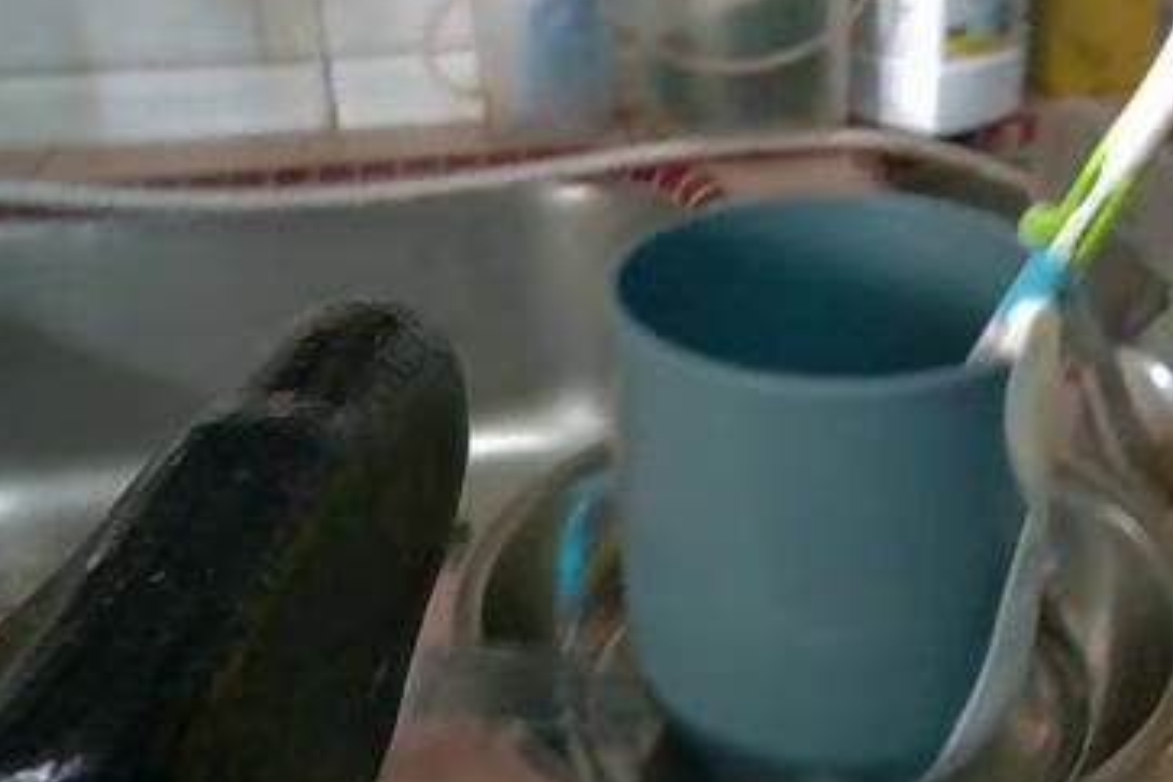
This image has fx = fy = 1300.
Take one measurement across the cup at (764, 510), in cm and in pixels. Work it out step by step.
Real size: about 7.0 cm
Edges: (615, 510), (1022, 510)
Size in the image = 1022 - 615 = 407 px
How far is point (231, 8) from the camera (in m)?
0.631
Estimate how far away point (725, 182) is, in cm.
57.4
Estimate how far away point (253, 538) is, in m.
0.067
